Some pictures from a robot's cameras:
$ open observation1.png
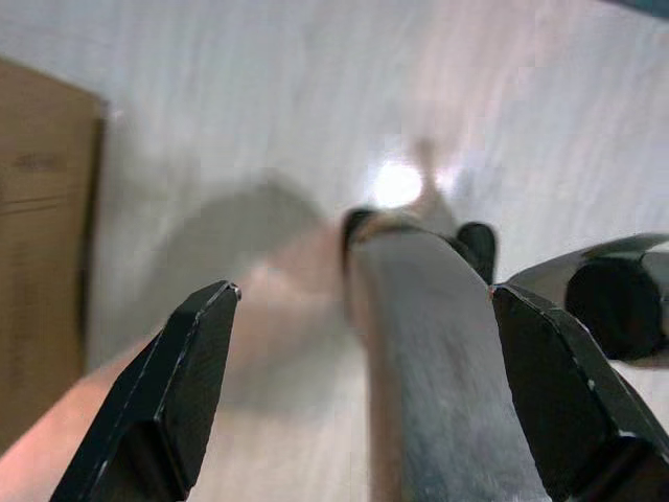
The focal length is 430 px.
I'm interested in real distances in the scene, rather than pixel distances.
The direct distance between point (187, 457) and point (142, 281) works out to 61.4 centimetres.
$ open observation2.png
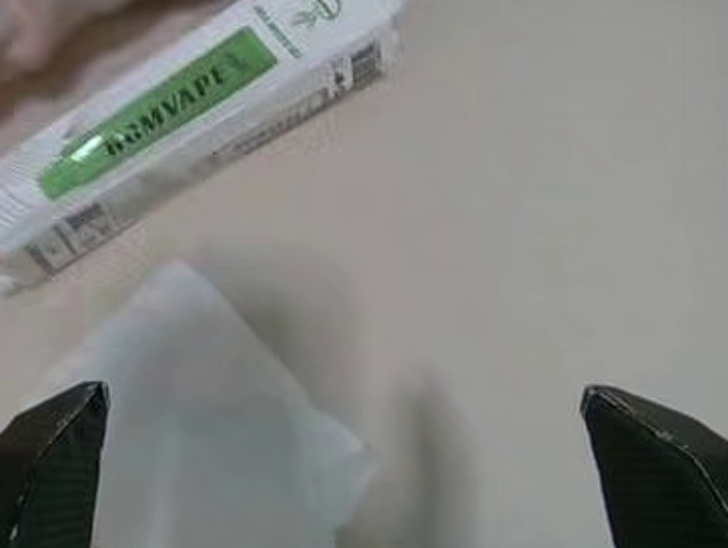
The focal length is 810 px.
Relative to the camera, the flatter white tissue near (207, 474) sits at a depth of 20.4 centimetres.
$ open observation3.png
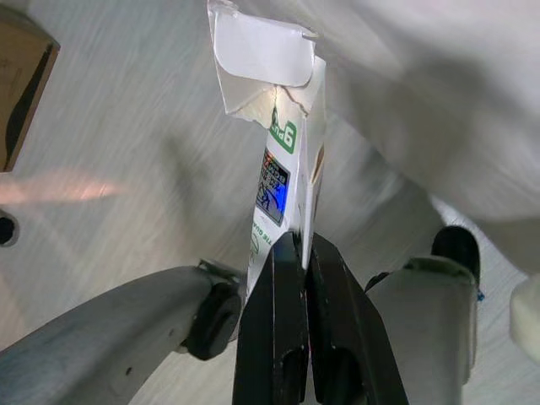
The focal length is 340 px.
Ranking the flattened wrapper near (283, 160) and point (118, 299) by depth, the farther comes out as point (118, 299).
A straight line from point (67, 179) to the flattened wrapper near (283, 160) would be 94.9 centimetres long.
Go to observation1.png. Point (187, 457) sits 7.7 centimetres from the camera.
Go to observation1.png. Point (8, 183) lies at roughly 38.7 centimetres from the camera.
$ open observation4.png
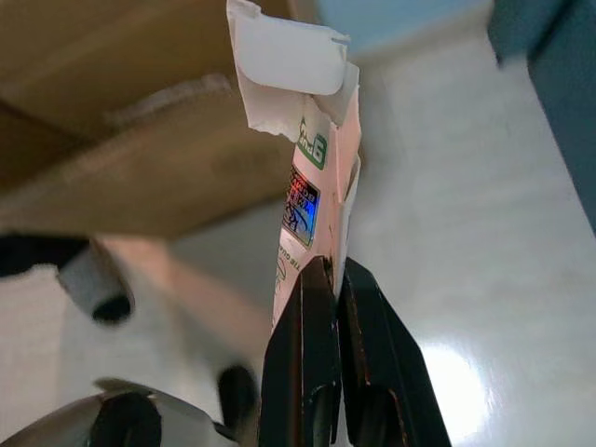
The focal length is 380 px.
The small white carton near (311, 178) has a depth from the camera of 12.2 centimetres.
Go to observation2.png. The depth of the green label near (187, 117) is 22.5 centimetres.
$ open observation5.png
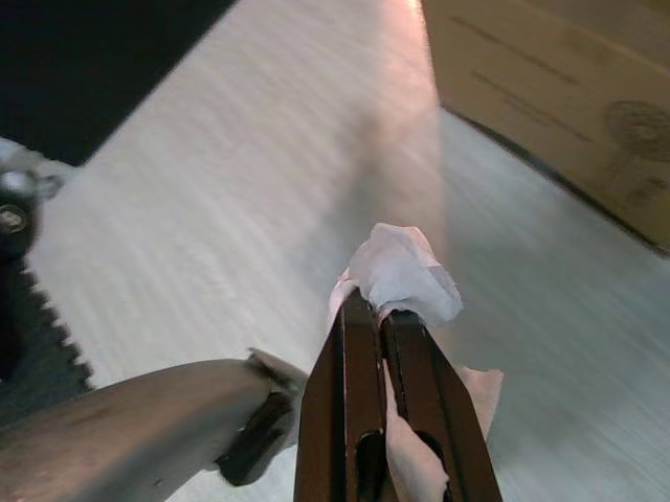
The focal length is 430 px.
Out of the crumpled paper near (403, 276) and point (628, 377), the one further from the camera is point (628, 377).
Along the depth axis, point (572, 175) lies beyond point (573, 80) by 14.0 centimetres.
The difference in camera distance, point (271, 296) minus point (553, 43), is 33.4 centimetres.
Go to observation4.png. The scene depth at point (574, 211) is 50.9 centimetres.
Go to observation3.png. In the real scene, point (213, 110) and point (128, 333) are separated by 50.9 centimetres, point to point.
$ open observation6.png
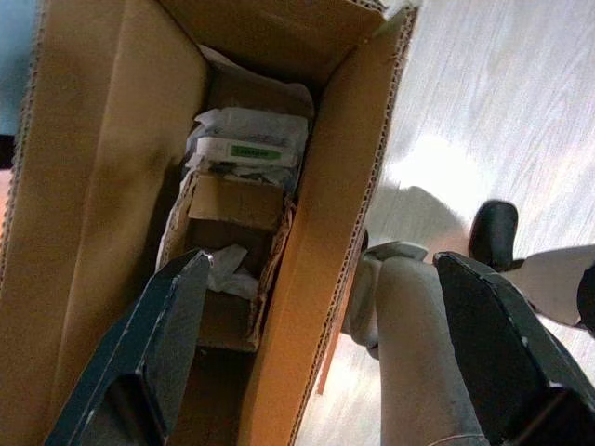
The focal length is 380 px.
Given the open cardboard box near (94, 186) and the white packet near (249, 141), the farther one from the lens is the white packet.
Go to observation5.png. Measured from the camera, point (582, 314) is 51.7 centimetres away.
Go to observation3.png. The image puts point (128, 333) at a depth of 27.8 centimetres.
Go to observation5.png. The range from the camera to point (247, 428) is 31.5 centimetres.
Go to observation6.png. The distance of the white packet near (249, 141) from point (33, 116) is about 28.6 centimetres.
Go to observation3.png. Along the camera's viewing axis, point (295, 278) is 8.0 centimetres out.
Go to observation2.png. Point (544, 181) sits 23.9 centimetres from the camera.
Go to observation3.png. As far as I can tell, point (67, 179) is 90.1 centimetres from the camera.
